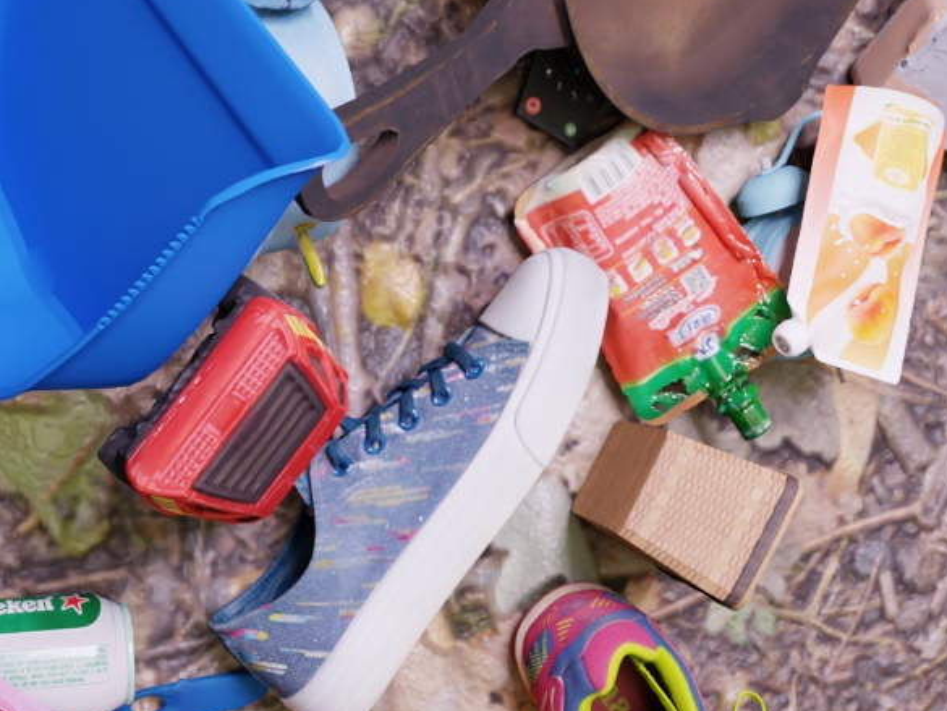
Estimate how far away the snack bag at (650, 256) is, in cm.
66.5
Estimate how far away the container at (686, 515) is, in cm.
66.5
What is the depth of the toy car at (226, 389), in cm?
55.9
